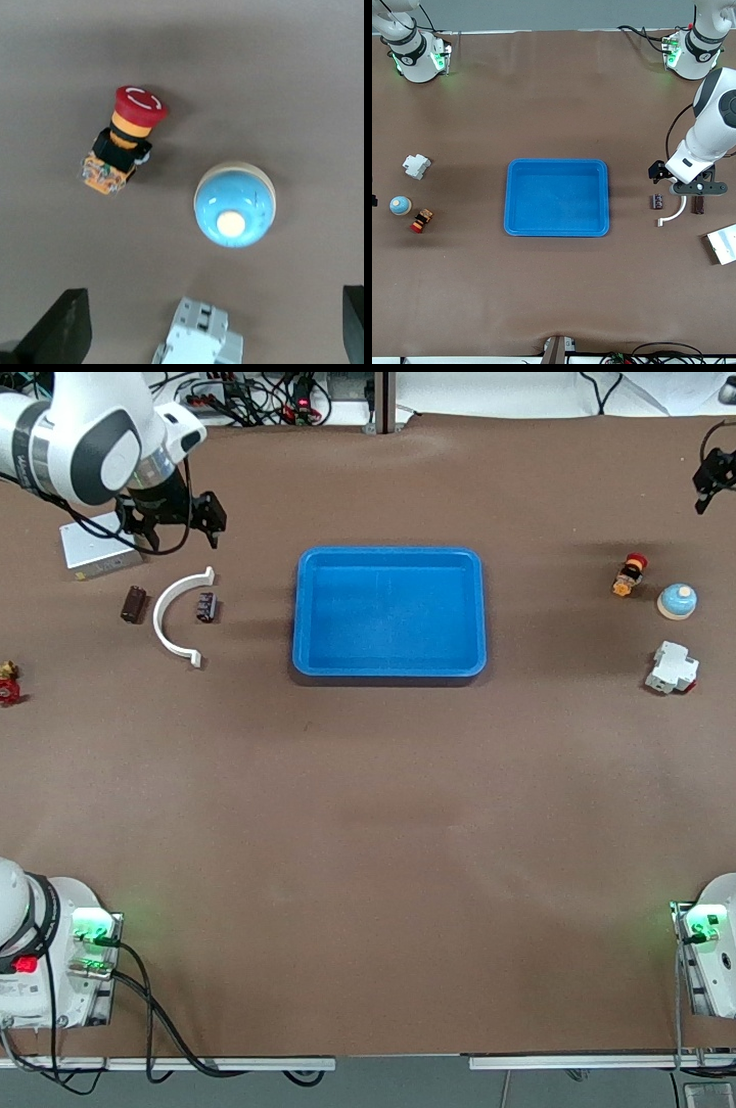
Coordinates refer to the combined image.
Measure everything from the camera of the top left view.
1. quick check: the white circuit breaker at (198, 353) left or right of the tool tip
left
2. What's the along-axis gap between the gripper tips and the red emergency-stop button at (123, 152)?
15.0 centimetres
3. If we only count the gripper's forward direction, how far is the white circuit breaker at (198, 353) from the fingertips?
16.9 centimetres
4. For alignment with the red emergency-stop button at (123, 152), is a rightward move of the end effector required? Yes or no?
no
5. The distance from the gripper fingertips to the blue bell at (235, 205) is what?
14.2 centimetres
